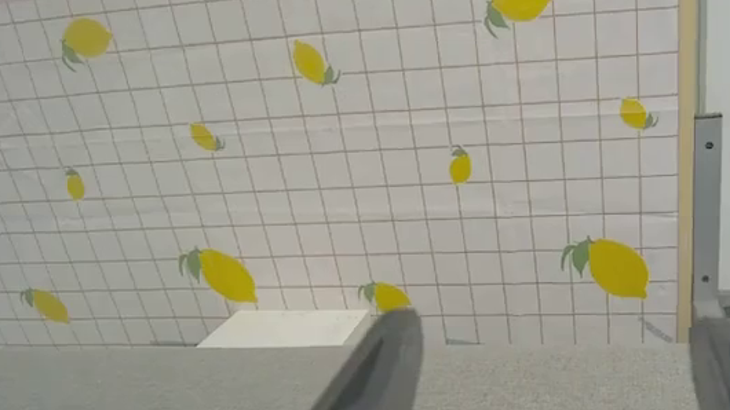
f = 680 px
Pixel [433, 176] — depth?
932 millimetres.

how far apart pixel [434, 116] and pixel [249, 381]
530 millimetres.

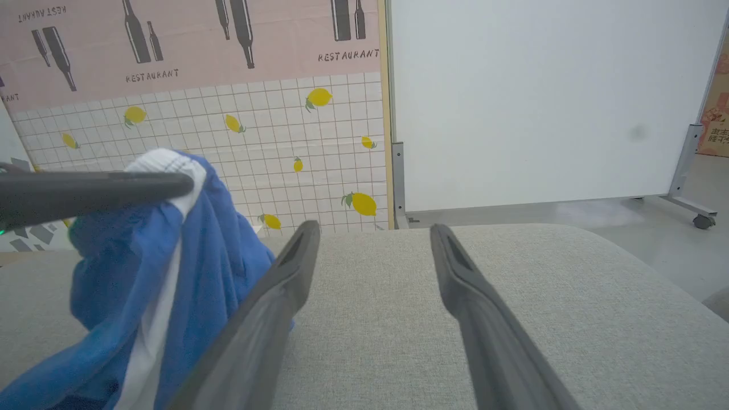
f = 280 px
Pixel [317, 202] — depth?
970 millimetres.

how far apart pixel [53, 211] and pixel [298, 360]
207 millimetres.

